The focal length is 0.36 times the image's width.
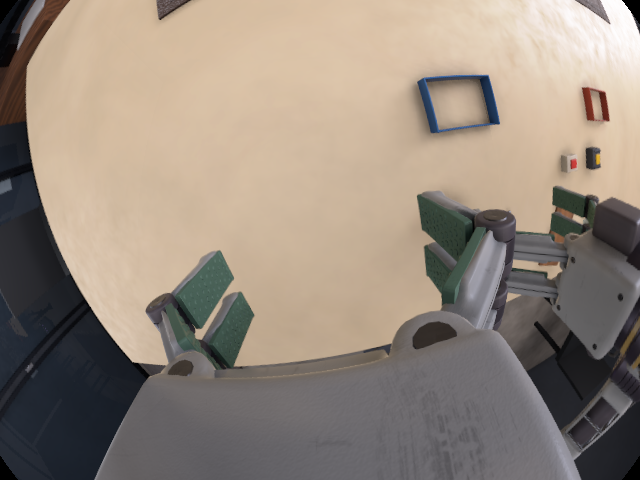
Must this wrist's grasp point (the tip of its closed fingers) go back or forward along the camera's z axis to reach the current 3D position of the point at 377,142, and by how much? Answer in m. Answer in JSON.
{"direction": "forward", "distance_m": 0.169}

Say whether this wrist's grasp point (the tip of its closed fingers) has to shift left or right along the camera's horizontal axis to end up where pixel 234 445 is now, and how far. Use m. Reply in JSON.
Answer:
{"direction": "left", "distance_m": 0.016}

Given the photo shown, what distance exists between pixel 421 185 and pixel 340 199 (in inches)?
4.91

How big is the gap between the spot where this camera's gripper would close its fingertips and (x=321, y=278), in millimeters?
262

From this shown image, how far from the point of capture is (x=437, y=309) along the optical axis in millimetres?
410

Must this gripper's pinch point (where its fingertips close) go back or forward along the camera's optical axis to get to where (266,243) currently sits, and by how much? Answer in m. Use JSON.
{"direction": "forward", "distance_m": 0.234}

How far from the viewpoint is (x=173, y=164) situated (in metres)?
0.31

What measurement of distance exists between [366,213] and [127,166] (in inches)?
17.17

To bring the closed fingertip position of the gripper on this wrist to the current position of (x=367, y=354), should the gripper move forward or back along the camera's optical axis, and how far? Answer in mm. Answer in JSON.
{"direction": "back", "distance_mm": 87}

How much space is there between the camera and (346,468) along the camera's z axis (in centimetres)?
1.8

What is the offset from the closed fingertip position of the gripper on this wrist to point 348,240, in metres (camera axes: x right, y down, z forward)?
(0.041, -0.012, 0.228)

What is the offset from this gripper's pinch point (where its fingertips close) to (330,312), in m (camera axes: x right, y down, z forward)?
(0.016, 0.120, 0.286)

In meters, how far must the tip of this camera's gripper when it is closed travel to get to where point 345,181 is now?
0.22

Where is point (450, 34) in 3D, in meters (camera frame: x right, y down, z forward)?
(0.201, -0.316, 0.217)

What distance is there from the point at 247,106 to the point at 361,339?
464 millimetres

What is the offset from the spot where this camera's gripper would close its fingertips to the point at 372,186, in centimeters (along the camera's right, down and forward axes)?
(7.2, -9.0, 19.4)

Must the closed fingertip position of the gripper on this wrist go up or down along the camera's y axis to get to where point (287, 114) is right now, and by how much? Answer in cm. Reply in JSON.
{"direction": "up", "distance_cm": 18.6}

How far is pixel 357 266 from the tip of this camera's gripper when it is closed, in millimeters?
255

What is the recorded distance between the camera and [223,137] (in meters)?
0.30

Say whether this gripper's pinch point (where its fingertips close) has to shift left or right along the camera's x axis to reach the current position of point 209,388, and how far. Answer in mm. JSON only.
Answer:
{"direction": "left", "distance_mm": 24}
